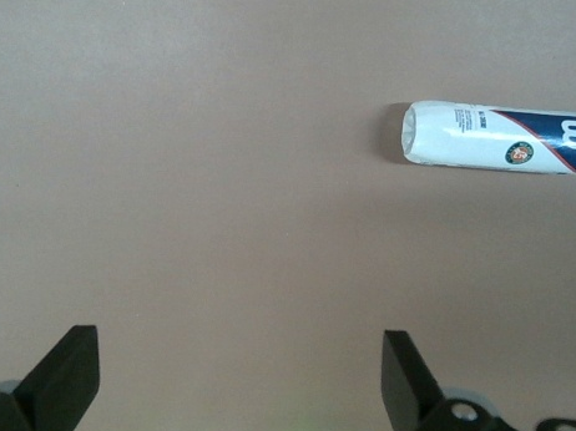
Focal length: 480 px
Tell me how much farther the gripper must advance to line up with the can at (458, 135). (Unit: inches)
Approximately 15.1 in.
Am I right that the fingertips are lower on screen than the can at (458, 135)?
Yes.
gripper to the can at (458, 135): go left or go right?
Right.
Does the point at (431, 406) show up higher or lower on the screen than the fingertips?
Lower.
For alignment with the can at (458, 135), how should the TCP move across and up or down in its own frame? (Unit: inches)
Right 8.6 in, up 2.9 in.
